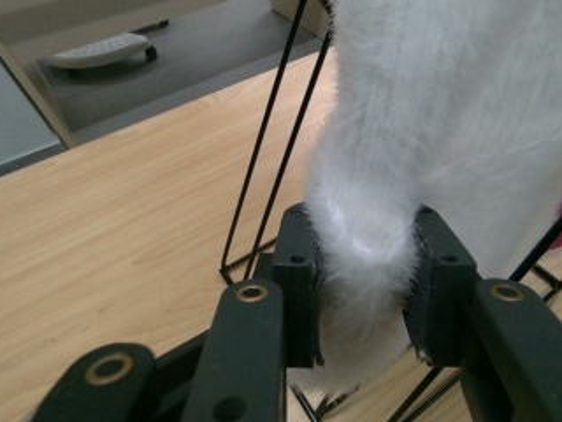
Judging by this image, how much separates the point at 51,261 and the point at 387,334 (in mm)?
314

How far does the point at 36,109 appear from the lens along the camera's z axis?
1242 mm

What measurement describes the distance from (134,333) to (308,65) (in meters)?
0.363

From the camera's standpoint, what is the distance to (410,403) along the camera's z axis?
214mm

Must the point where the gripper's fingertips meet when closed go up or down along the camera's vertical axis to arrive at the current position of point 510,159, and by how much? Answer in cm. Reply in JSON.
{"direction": "up", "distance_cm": 2.1}

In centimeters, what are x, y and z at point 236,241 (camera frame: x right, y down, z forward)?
(-3.5, 2.5, 31.5)

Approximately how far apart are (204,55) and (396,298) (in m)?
1.842

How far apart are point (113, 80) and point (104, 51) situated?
0.114 m

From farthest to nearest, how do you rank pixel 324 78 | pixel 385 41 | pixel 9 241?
pixel 324 78
pixel 9 241
pixel 385 41

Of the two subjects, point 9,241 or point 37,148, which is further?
point 37,148

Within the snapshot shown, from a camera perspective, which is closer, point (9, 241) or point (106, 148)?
point (9, 241)

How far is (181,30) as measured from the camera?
6.292 ft

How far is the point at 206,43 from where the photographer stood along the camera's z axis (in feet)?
5.950

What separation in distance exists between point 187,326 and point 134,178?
6.71 inches

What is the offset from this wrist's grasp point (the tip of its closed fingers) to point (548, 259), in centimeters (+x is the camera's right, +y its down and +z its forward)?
(17.9, 2.9, 15.4)

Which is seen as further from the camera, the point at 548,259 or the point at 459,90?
the point at 548,259

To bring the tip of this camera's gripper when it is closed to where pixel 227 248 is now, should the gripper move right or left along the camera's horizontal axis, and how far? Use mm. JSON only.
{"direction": "left", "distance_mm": 60}

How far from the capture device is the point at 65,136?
1.341 m

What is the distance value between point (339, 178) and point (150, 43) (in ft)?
6.103

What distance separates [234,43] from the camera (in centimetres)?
178.7

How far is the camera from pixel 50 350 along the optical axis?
10.82 inches

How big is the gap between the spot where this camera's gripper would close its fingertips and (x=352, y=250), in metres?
0.034

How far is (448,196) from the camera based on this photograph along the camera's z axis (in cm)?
9.2

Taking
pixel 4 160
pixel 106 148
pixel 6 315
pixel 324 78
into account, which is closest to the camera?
pixel 6 315

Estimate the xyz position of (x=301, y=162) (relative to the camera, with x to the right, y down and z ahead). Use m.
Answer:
(0.020, -0.046, 0.366)

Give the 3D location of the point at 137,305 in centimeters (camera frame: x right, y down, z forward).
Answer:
(-10.4, 6.9, 28.9)

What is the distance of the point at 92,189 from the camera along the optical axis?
0.376m
